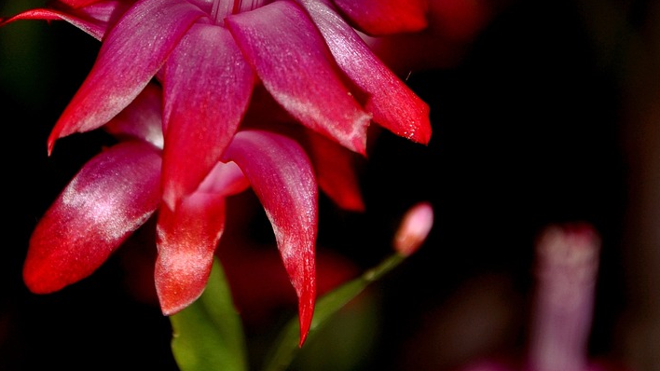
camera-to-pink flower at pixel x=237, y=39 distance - 12.3 centimetres
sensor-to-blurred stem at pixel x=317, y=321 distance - 13.0 centimetres
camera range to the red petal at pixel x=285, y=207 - 11.9 centimetres
